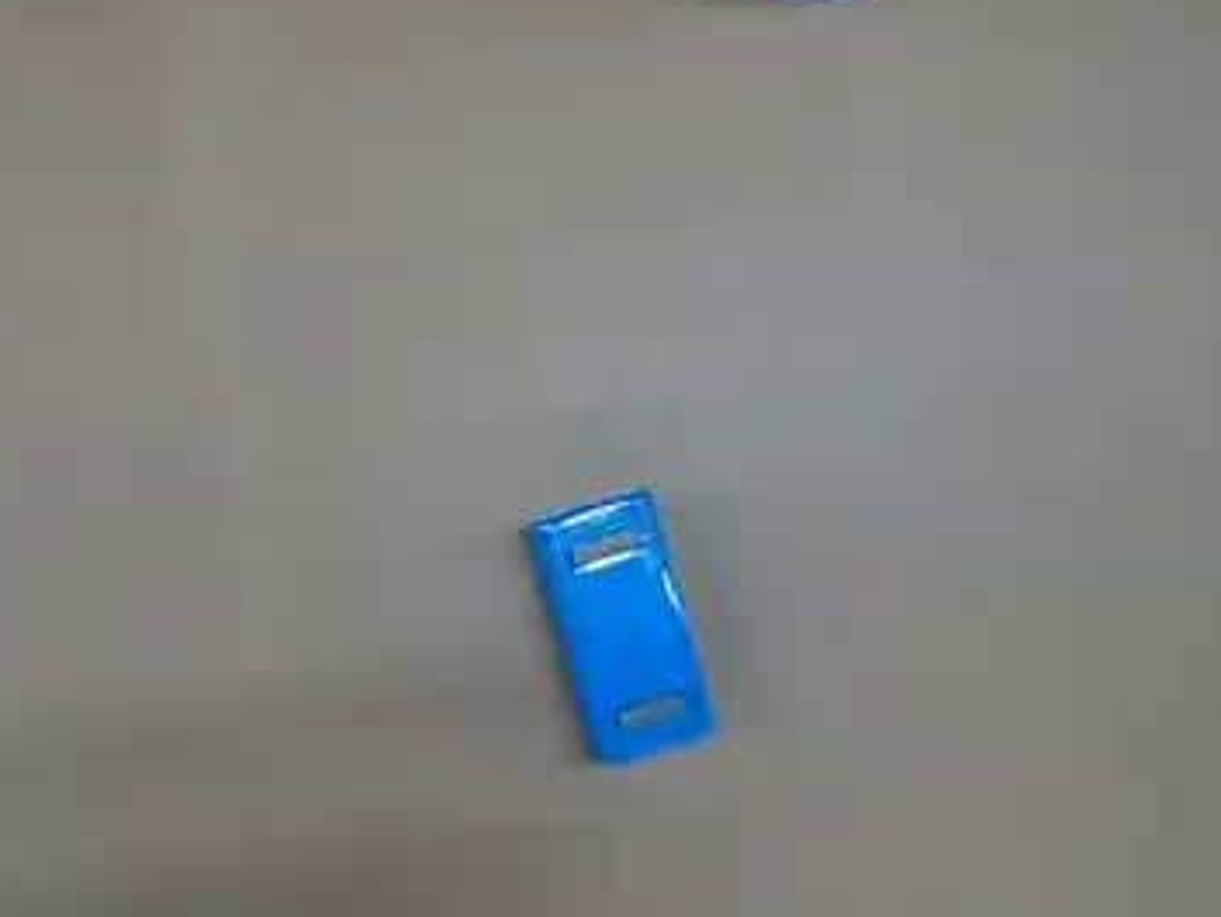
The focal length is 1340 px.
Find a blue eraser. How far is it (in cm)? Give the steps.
Position in the image: (600, 551)
Edge pixels: (587, 507), (658, 750)
Size in the image = √((658 − 587)² + (750 − 507)²) = 253 px
Actual size ≈ 10.6 cm
Depth = focal length × actual size / size in the image = 1340 × 10.6 / 253 = 56.1 cm
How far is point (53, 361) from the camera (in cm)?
59.0
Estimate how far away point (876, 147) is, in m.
0.59
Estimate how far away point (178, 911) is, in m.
0.60
